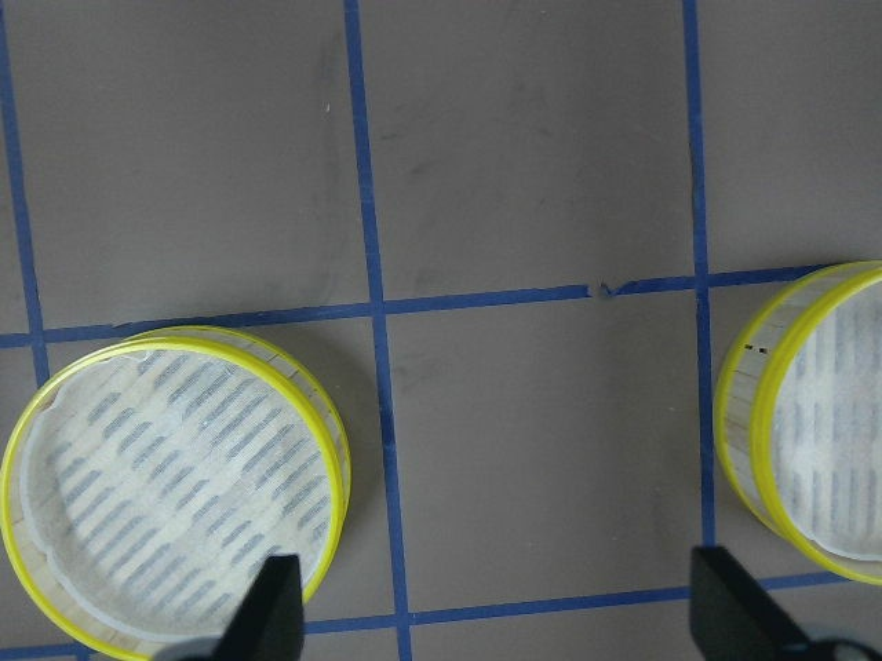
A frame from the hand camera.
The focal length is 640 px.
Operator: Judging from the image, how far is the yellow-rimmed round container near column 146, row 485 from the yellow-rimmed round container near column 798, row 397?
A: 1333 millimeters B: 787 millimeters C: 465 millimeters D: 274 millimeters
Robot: C
